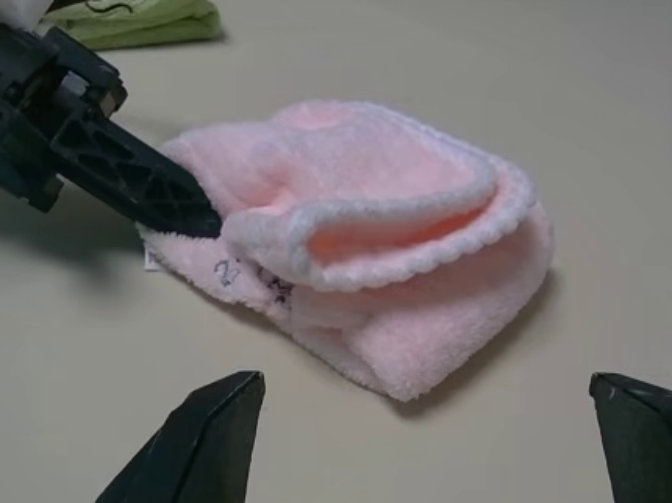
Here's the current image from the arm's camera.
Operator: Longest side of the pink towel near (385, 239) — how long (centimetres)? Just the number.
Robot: 17.2
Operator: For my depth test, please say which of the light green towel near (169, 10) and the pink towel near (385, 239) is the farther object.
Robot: light green towel
